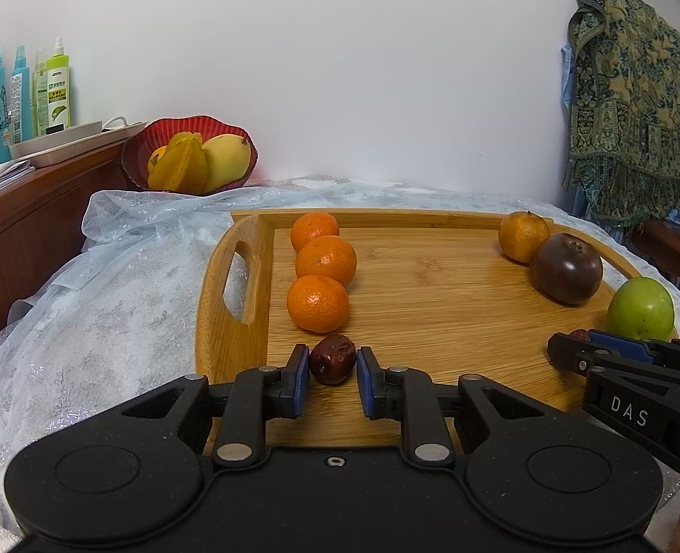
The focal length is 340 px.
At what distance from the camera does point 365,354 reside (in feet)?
0.43

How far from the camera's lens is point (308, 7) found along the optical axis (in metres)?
0.48

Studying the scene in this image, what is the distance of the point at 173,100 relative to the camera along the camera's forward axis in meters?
0.54

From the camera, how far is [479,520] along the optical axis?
0.135ft

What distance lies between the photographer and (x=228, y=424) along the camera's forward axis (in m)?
0.07

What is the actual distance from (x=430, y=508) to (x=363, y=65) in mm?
665

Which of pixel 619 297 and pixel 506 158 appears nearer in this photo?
pixel 619 297

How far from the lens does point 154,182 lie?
1.307 ft

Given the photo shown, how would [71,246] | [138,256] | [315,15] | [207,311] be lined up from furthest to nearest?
[315,15] > [71,246] > [138,256] > [207,311]

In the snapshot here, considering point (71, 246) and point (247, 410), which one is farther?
point (71, 246)

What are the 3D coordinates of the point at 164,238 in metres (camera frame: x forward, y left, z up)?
(0.316, 0.183, 0.039)

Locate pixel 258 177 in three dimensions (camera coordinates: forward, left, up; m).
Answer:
(0.636, 0.162, 0.196)

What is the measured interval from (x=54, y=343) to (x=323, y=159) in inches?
22.21

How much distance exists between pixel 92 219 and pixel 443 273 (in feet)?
1.23

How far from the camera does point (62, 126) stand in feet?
1.13

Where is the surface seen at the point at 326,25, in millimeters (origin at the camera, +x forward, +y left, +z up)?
(501, 24, 465)

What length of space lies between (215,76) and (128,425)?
650mm

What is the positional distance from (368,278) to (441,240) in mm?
109

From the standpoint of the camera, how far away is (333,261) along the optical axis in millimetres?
216

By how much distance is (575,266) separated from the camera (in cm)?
21.8

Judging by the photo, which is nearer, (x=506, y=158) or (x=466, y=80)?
(x=466, y=80)

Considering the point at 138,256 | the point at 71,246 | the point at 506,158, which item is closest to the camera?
the point at 138,256

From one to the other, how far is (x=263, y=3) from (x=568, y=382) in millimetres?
705
